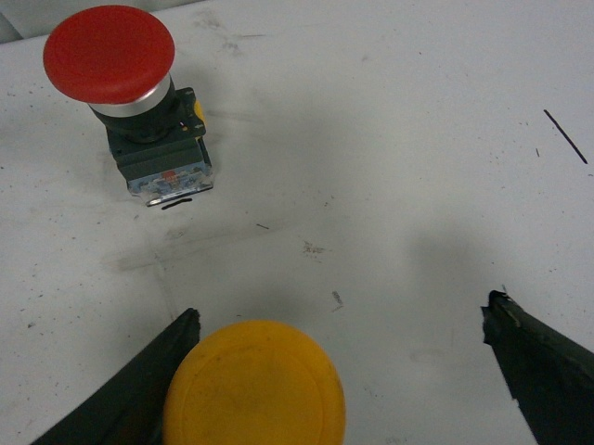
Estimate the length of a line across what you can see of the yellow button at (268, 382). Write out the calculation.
Actual span ≈ 3.5 cm
Opposite edges: (172, 382), (339, 382)
Span in pixels = 339 − 172 = 167 px
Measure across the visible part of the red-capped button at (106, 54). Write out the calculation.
Actual span ≈ 3.7 cm
Opposite edges: (44, 54), (174, 54)
Span in pixels = 174 − 44 = 130 px
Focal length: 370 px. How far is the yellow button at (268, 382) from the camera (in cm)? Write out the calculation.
Depth = focal length × actual span ÷ span in pixels = 370 × 3.5 ÷ 167 = 7.8 cm
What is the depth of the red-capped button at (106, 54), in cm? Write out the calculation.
Depth = focal length × actual span ÷ span in pixels = 370 × 3.7 ÷ 130 = 10.5 cm
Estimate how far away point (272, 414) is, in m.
0.07
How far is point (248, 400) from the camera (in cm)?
7.2
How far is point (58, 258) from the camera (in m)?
0.16
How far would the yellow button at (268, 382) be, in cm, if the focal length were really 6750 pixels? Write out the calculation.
Depth = focal length × actual span ÷ span in pixels = 6750 × 3.5 ÷ 167 = 141.5 cm
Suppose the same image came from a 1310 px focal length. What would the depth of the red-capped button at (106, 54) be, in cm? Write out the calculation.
Depth = focal length × actual span ÷ span in pixels = 1310 × 3.7 ÷ 130 = 37.3 cm
